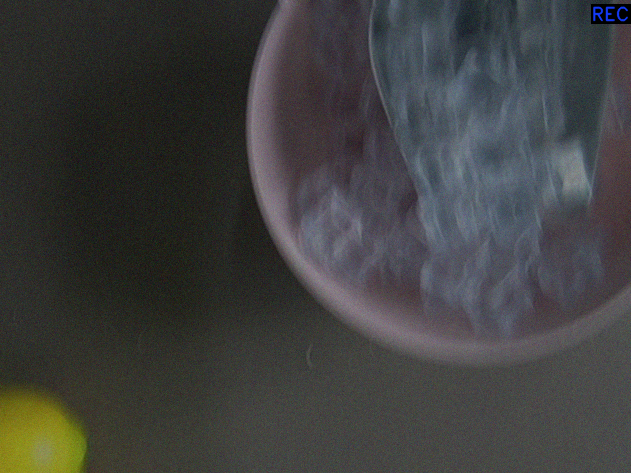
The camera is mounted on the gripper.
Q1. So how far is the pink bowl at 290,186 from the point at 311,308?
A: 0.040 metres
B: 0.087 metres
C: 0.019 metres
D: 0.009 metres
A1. B

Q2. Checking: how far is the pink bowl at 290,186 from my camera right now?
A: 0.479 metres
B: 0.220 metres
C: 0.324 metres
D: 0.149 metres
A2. C

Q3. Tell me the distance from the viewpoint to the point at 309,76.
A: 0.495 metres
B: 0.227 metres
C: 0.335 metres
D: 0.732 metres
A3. C

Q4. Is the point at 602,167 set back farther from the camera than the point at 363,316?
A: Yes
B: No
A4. A

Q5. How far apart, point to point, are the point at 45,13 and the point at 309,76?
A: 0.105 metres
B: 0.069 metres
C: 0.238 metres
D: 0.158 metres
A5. D

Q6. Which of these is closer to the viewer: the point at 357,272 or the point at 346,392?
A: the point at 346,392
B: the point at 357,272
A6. B

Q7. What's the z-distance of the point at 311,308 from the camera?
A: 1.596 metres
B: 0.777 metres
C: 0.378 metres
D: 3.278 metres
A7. C

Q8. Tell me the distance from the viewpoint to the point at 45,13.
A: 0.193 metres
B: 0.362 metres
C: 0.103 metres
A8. B

